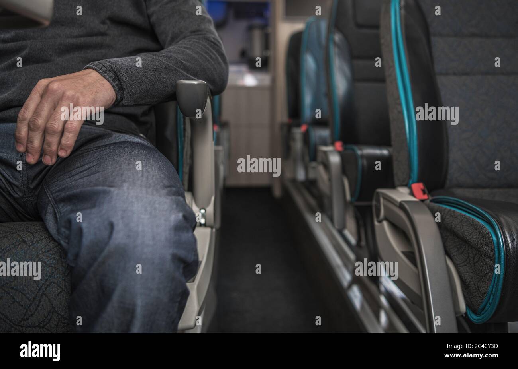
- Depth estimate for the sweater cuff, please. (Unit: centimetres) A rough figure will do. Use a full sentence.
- The camera sees the sweater cuff at a depth of 96 cm.
